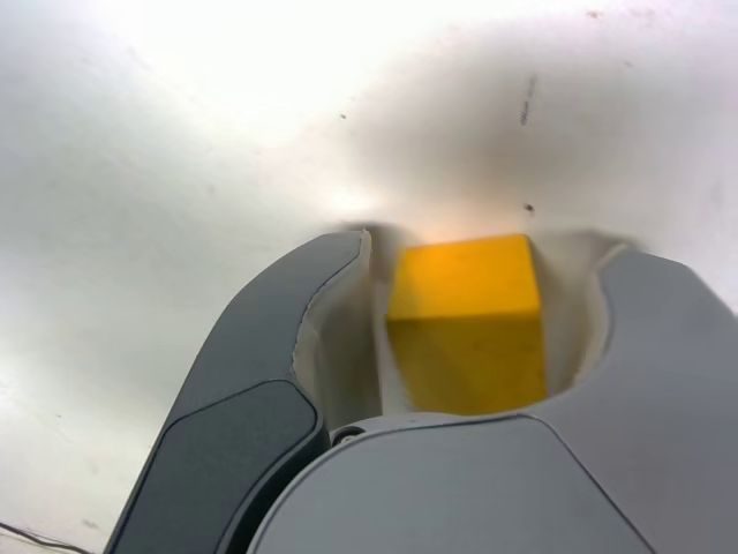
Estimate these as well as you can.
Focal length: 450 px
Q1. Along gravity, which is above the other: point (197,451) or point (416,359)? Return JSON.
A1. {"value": "point (197,451)"}

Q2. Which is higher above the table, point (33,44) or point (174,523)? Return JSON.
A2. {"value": "point (174,523)"}

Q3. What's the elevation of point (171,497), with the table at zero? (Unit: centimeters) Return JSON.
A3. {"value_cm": 10}

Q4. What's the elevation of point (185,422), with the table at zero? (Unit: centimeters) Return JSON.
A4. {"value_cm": 9}

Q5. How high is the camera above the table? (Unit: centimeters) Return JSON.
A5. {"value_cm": 13}

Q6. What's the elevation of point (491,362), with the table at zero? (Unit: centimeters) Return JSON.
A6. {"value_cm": 4}

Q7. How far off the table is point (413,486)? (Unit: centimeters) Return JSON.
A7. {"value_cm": 10}

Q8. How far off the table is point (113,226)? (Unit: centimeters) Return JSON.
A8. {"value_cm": 0}

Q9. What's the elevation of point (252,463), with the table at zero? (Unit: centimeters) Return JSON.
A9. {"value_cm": 10}

